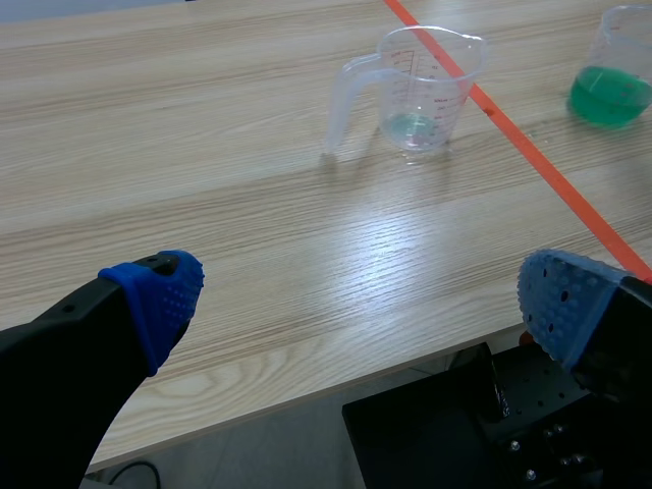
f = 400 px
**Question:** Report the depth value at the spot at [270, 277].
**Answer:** About 31.1 cm from the camera.

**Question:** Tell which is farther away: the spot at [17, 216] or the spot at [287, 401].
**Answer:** Farther: the spot at [17, 216]

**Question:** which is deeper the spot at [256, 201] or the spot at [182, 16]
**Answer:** That's the spot at [182, 16].

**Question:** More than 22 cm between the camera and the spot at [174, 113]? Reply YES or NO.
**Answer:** YES.

